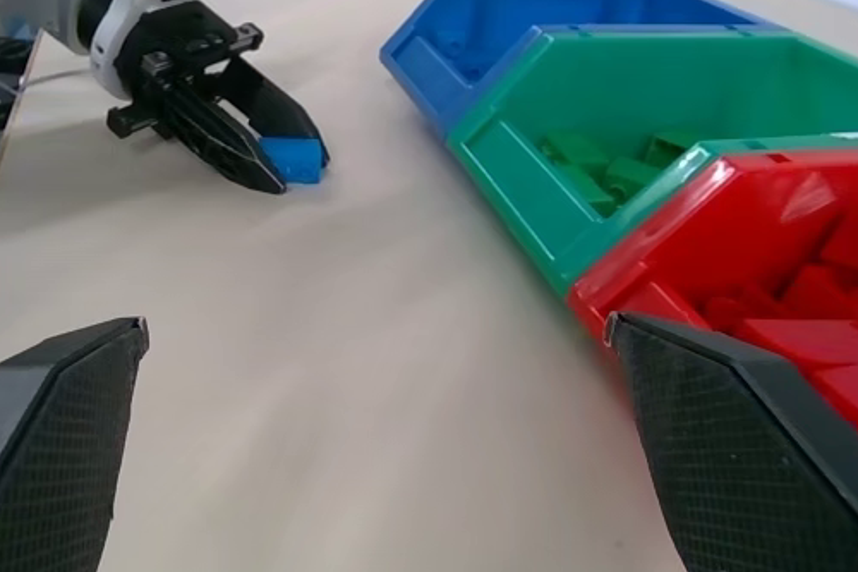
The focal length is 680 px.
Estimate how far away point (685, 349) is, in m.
0.08
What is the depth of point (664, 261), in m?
0.21
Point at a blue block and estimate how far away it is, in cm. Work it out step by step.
Position in the image: (296, 160)
Opposite edges: (270, 161), (321, 161)
Apparent size = 321 - 270 = 51 px
Physical size ≈ 2.5 cm
Depth = focal length * physical size / apparent size = 680 * 2.5 / 51 = 33.3 cm
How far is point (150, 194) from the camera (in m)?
0.31
